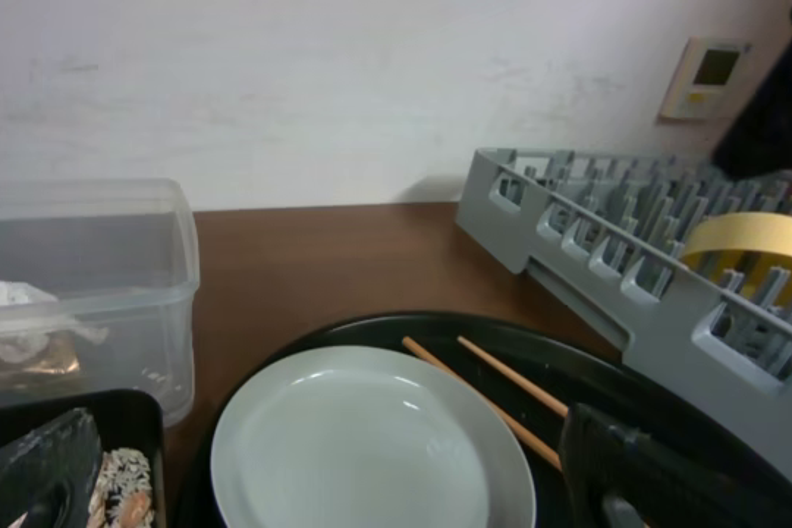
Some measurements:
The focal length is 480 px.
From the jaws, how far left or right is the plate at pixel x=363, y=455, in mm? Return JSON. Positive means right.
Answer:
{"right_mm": 18}
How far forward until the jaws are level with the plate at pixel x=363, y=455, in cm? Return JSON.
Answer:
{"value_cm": 14.6}
